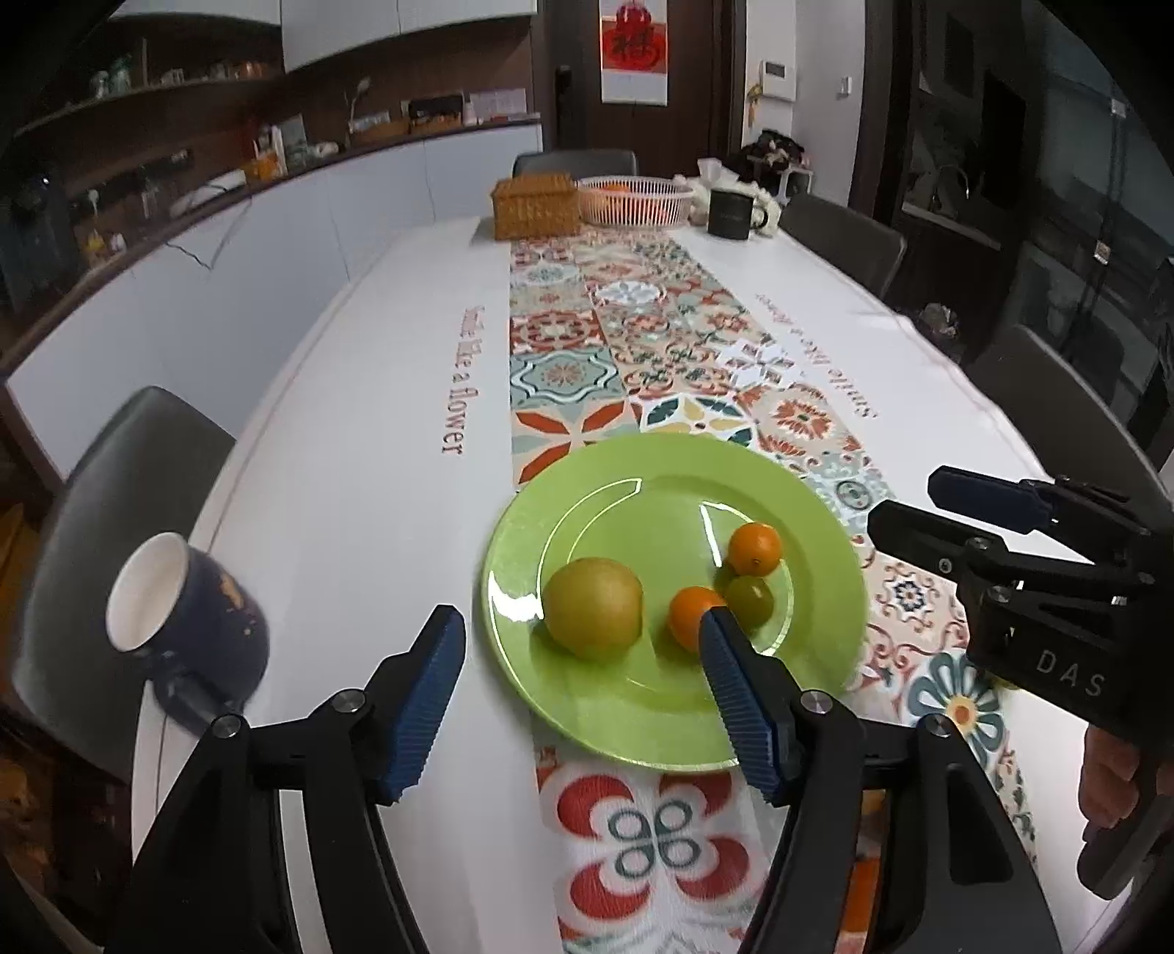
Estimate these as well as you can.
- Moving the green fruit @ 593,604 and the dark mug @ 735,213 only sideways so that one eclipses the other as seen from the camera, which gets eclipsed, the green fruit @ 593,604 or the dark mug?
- The dark mug
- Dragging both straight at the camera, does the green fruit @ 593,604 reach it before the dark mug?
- Yes
